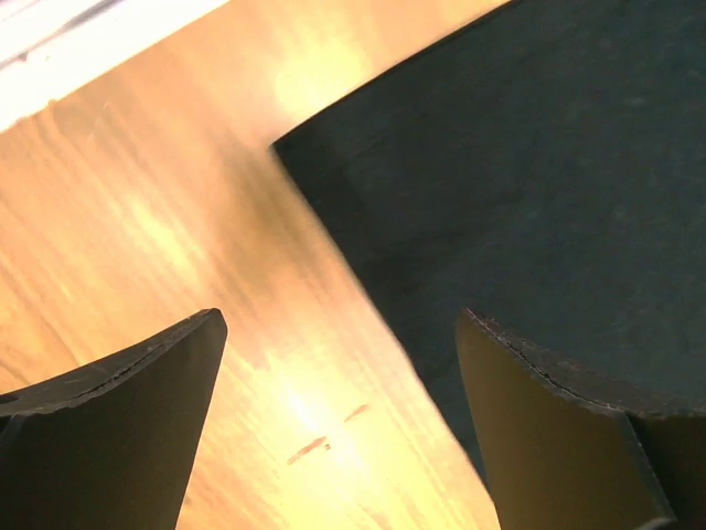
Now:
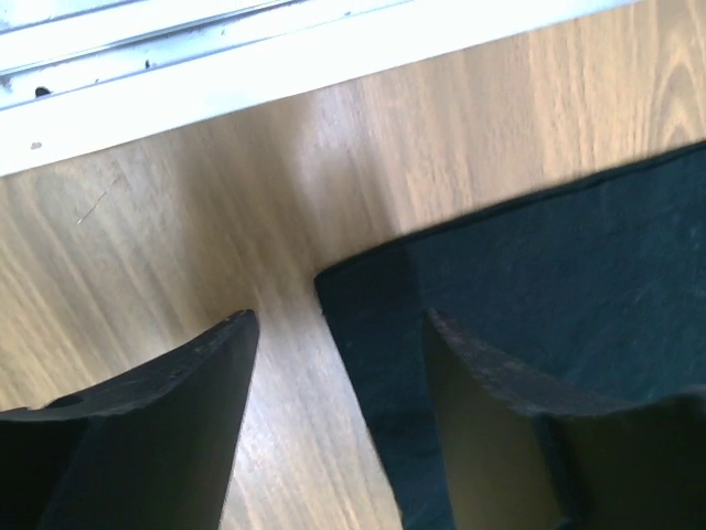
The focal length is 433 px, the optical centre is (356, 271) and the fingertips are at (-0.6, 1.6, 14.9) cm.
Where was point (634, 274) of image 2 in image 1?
[561, 93]
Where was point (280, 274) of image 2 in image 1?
[248, 152]
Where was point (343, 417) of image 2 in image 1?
[333, 272]
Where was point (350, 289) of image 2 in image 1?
[307, 152]
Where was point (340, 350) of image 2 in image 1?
[314, 208]
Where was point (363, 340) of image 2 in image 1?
[330, 197]
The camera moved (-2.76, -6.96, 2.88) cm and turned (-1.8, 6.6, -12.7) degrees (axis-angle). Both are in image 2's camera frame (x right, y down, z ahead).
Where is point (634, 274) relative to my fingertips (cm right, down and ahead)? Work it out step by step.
In image 1: (561, 93)
Lens distortion: small
Corrected for the turn = (561, 93) rotated by (1.8, -6.6, 12.7) degrees = (539, 129)
Shift in y = 129 - 274 = -145 px
Pixels from centre = 129 - 271 = -142 px
Depth = (focal length * move down - pixels from centre * move ahead) / shift = (433 * (-6.96) - (-142) * 2.88) / (-145) = (-3013.68 - (-408.96)) / (-145) = -2604.72 / (-145) = 18.0 cm
Right of the camera: about 11.8 cm
Down from the camera: about 0.1 cm
From the fingertips = (right, down, depth) - fingertips = (11.8, 0.1, 18.0) - (-0.6, 1.6, 14.9) = (12.4, -1.5, 3.1) cm
Would the fingertips close on that exact spot? no
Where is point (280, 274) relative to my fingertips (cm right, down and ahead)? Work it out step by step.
In image 1: (248, 152)
Lens distortion: small
Corrected for the turn = (248, 152) rotated by (1.8, -6.6, 12.7) degrees = (224, 106)
Shift in y = 106 - 274 = -168 px
Pixels from centre = 106 - 271 = -165 px
Depth = (focal length * move down - pixels from centre * move ahead) / shift = (433 * (-6.96) - (-165) * 2.88) / (-168) = (-3013.68 - (-475.2)) / (-168) = -2538.48 / (-168) = 15.1 cm
Right of the camera = (x - centre x) * depth / focal length = (280 - 356) * 15.1 / 433 = -2.7 cm
Down from the camera = (y - centre y) * depth / focal length = (274 - 271) * 15.1 / 433 = 0.1 cm
From the fingertips = (right, down, depth) - fingertips = (-2.7, 0.1, 15.1) - (-0.6, 1.6, 14.9) = (-2.1, -1.5, 0.2) cm
Would the fingertips close on that exact spot? maybe
